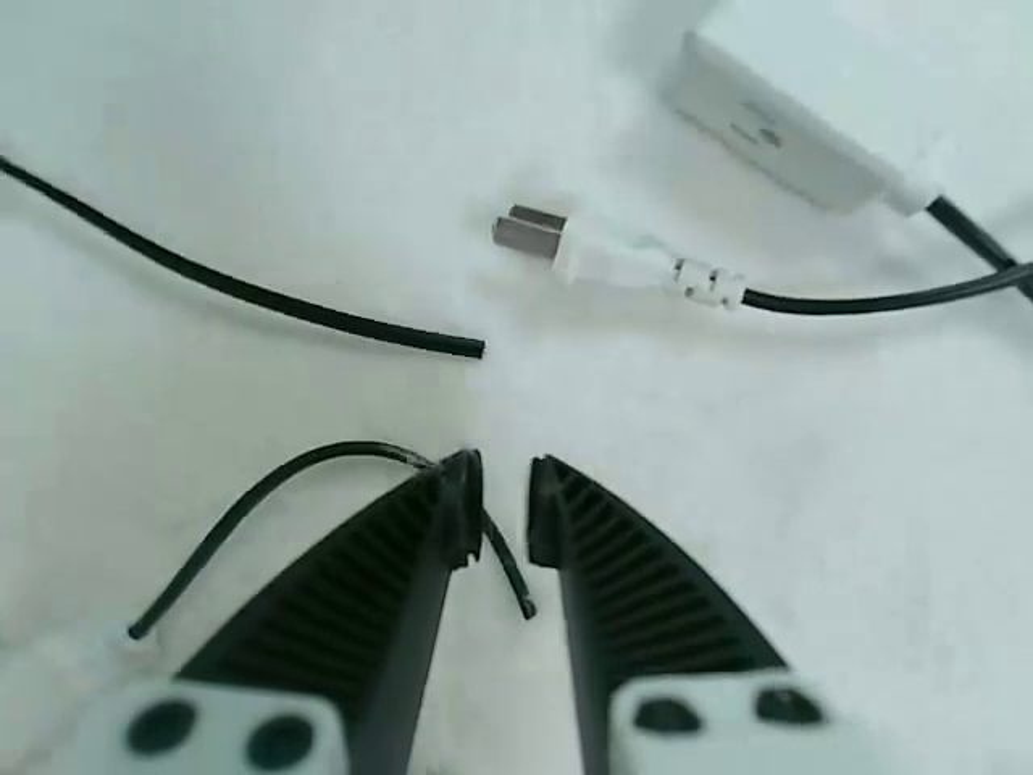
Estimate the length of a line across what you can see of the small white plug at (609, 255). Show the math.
Physical size ~ 5.2 cm
Edges: (494, 235), (744, 280)
Size in the image = sqrt((744 - 494)**2 + (280 - 235)**2) = 254 px
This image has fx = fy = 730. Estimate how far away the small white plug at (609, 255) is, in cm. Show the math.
Distance = focal length * physical size / size in the image = 730 * 5.2 / 254 = 14.9 cm
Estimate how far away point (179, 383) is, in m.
0.182
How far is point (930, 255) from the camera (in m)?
0.156
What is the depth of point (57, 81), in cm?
18.4
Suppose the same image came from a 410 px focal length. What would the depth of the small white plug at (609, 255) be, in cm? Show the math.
Distance = focal length * physical size / size in the image = 410 * 5.2 / 254 = 8.4 cm
